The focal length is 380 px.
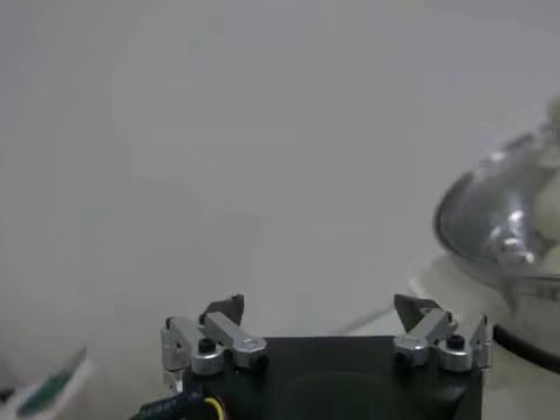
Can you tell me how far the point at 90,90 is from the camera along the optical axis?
1.882 feet

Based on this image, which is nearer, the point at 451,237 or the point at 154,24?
the point at 451,237

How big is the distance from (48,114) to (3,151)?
0.097 metres

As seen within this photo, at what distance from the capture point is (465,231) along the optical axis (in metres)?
0.317

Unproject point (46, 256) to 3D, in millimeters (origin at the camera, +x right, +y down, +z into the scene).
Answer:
(-390, 77, 644)

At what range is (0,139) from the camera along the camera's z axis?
60.0cm

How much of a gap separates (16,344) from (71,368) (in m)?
0.216

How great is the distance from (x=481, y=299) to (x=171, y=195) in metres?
0.487

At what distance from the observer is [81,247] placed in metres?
0.636

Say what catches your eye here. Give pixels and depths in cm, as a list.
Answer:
- steamer [536, 299]: 19.8 cm

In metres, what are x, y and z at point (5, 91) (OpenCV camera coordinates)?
(-0.412, -0.177, 0.582)

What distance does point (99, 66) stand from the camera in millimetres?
565

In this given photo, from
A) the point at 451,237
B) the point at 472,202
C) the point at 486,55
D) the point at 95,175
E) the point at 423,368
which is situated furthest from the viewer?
the point at 95,175

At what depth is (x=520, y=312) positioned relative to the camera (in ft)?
0.701

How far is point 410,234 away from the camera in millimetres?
601

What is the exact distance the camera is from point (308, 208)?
59.9cm

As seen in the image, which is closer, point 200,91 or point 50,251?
point 200,91

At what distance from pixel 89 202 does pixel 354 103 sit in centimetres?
44.6
